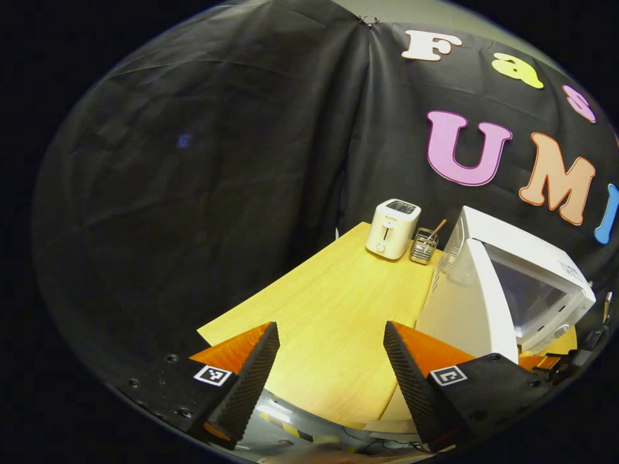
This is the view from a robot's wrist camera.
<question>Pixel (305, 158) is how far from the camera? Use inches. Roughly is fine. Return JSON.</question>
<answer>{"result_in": 23}</answer>
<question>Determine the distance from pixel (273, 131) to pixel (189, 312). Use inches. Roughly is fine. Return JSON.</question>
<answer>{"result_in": 23}</answer>
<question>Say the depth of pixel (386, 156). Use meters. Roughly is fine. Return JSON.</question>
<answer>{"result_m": 0.72}</answer>
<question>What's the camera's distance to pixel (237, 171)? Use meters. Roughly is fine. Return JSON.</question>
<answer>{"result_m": 0.46}</answer>
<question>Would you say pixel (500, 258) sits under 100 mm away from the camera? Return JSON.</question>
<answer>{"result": false}</answer>
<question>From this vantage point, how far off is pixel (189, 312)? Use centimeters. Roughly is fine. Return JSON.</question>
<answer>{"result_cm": 46}</answer>
